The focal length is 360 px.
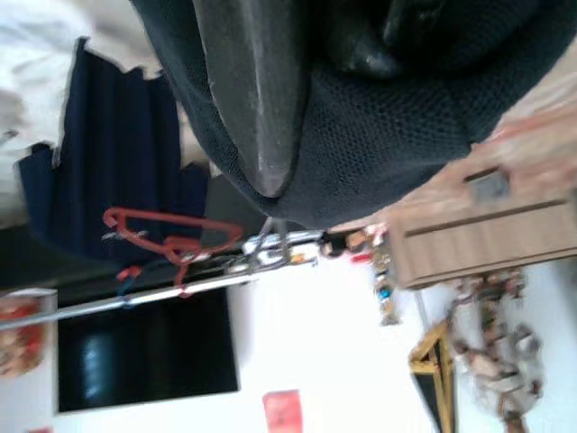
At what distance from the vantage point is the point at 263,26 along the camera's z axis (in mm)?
63

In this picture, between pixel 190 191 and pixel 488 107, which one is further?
pixel 190 191

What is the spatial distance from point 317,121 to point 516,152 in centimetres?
57.9

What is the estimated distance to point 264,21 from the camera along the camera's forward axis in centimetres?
6.3

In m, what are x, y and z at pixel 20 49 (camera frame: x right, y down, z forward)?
(-0.810, -0.518, 1.084)

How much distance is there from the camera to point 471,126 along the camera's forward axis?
0.06 m

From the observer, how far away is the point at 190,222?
96.9 cm

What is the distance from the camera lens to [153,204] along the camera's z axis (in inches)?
36.83

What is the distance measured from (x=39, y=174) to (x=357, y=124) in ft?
3.19

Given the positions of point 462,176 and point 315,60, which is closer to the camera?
point 315,60

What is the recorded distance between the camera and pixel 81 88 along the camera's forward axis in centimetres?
92.5

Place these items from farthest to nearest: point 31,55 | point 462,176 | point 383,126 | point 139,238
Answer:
point 31,55, point 139,238, point 462,176, point 383,126

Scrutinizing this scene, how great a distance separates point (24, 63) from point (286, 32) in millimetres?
1440

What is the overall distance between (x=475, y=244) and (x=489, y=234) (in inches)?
2.11

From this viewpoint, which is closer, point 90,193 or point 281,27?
point 281,27

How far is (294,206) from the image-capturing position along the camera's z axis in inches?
4.25

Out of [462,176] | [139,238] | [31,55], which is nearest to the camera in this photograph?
[462,176]

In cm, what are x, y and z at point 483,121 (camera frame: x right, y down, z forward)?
(3.3, -1.7, 6.2)

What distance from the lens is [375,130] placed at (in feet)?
0.20

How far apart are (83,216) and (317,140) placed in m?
0.92

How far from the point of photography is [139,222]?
0.91 m

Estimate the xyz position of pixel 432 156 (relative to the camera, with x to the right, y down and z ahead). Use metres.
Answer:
(0.025, -0.012, 0.065)

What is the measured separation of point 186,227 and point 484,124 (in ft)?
3.18
